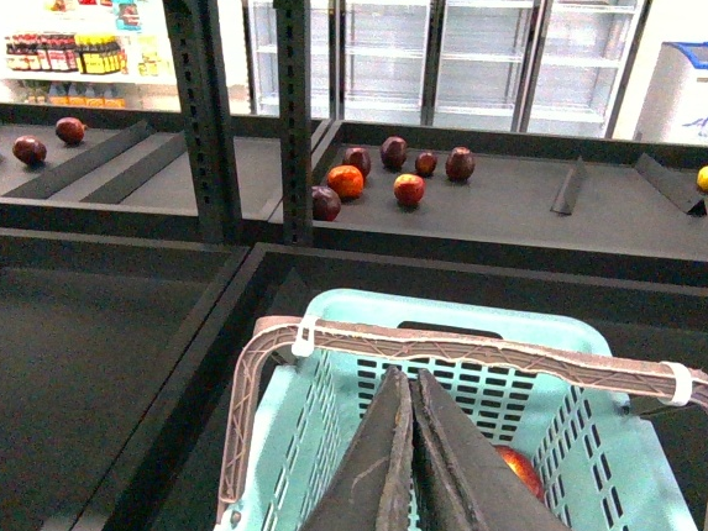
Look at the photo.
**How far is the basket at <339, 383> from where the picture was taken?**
21.2 inches

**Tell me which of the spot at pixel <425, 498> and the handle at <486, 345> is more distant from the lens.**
the handle at <486, 345>

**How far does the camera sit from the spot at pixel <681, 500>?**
12.1 inches

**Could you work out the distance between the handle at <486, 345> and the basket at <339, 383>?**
11.9 inches

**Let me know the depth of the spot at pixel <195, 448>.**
22.0 inches

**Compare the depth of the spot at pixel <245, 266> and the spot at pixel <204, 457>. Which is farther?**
the spot at pixel <245, 266>

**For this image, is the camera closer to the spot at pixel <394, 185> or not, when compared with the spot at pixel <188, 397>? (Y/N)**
N

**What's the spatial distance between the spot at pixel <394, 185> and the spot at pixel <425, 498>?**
46.1 inches

